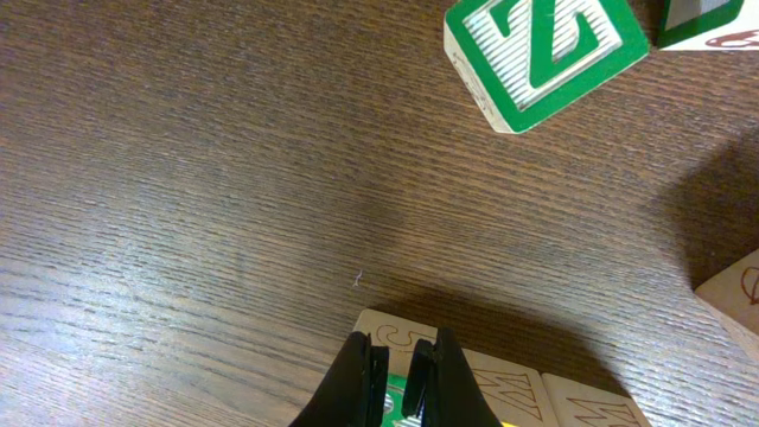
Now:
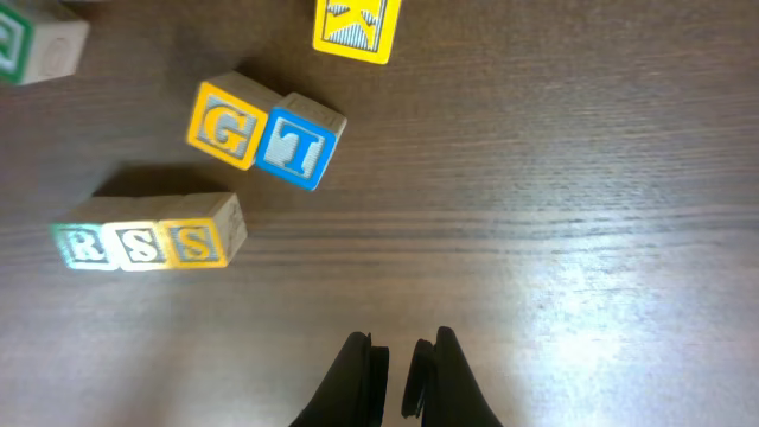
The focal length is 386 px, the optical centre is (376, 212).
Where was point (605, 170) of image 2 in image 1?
out of view
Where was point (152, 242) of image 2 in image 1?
out of view
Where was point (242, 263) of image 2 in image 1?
out of view
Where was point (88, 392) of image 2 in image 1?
out of view
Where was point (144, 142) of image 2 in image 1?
[534, 270]
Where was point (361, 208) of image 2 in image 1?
out of view
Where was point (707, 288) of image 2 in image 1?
out of view
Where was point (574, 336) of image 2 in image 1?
out of view
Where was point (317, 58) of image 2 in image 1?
out of view
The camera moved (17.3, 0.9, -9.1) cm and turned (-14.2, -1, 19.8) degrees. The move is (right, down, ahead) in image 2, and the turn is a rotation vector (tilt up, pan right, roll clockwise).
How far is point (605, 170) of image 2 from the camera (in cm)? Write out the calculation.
Same point in image 1: out of view, so can't triangulate
Depth by eye ≈ 19.5 cm
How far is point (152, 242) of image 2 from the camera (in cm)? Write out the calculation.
Same point in image 1: out of view, so can't triangulate
Depth by eye ≈ 20.0 cm
